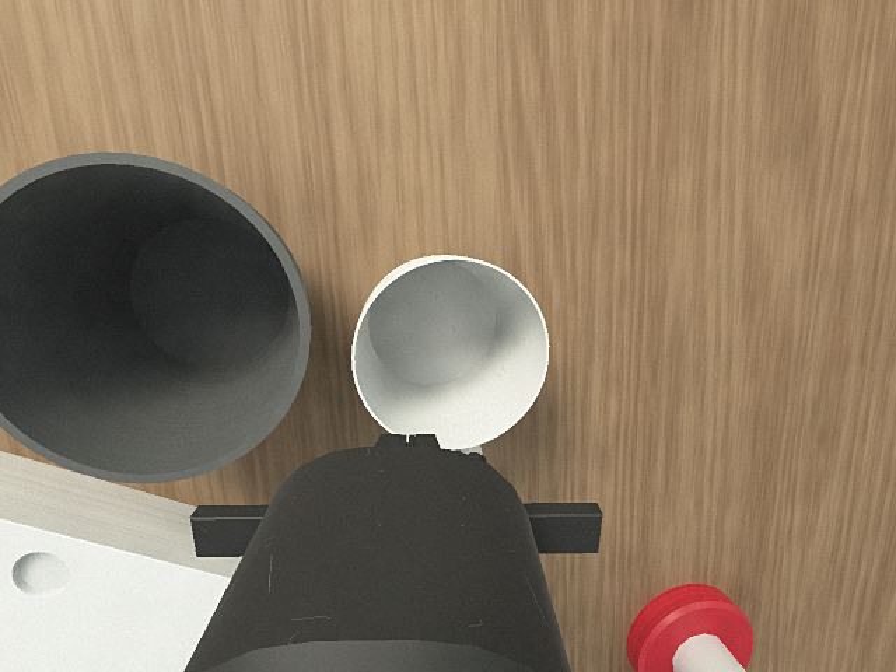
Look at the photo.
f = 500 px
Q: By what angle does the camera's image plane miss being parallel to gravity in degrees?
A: ~75°
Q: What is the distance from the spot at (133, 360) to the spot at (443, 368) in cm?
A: ~16.2 centimetres
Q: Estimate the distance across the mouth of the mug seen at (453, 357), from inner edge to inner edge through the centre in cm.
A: ~8.5 centimetres
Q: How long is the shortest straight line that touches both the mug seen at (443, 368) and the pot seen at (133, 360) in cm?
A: ~1.7 centimetres
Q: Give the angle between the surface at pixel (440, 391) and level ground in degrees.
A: ~82°
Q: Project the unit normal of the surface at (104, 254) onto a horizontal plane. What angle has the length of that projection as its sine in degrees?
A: ~76°
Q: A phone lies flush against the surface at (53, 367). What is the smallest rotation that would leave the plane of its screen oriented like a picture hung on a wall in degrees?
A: ~10°
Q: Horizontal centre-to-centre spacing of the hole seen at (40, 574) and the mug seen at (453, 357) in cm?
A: ~22.6 centimetres
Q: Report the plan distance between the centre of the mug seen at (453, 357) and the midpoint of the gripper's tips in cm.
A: ~3.1 centimetres
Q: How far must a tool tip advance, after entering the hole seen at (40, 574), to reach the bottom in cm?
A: ~0.5 centimetres
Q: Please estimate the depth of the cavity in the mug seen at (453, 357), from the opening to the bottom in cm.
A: ~7.4 centimetres
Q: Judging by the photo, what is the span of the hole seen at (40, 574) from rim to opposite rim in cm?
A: ~2.5 centimetres
